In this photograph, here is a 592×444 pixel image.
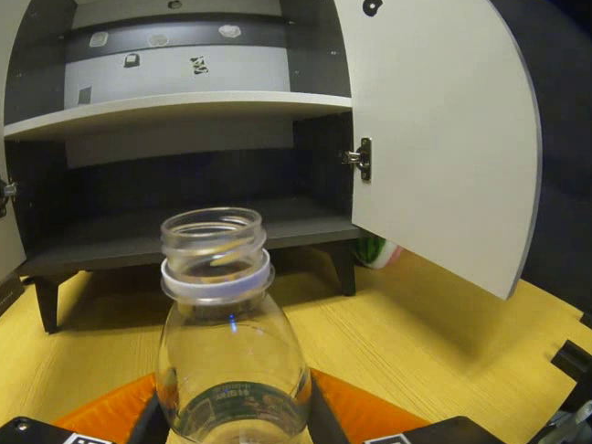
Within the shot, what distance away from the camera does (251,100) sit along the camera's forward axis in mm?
317

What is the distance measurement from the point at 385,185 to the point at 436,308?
231mm

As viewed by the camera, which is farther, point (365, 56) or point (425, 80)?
point (365, 56)

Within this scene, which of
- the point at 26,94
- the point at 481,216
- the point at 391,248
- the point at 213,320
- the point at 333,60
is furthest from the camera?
the point at 391,248

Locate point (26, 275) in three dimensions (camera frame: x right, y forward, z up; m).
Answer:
(-0.309, 0.225, -0.063)

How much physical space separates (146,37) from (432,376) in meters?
0.802

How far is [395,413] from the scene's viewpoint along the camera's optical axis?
0.290 ft

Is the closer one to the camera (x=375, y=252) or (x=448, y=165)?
(x=448, y=165)

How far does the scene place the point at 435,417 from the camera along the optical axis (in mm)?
200

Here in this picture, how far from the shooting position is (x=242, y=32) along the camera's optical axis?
51.9 cm

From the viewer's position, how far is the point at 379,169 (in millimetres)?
336

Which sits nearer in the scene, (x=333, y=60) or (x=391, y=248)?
(x=333, y=60)

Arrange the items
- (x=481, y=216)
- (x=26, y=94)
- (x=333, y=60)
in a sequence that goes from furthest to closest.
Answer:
(x=333, y=60) > (x=26, y=94) > (x=481, y=216)

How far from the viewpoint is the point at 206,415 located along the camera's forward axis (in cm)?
8.5

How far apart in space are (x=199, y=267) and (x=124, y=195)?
51.3 centimetres

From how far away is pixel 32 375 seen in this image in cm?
18.4

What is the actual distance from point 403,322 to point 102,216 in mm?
542

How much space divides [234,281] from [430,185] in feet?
0.814

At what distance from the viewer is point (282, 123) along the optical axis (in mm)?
582

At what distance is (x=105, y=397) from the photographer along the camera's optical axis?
0.082 m

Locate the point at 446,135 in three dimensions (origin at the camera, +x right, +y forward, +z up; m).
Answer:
(0.144, 0.238, 0.093)

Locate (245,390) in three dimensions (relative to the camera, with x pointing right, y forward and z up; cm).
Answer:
(-1.6, 8.9, -7.0)

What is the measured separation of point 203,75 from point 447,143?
0.500 meters
